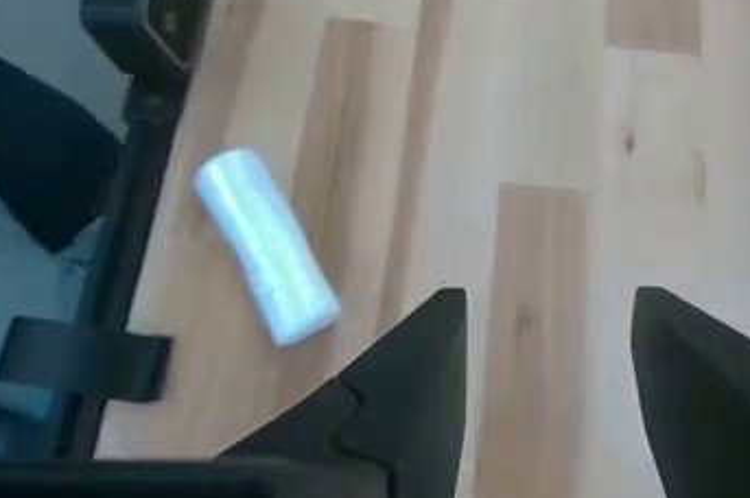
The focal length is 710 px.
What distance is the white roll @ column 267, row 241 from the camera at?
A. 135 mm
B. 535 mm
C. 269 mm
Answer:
C.
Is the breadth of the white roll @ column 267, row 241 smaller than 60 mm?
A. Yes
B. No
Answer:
A.
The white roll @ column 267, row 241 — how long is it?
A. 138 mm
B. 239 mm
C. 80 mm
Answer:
C.
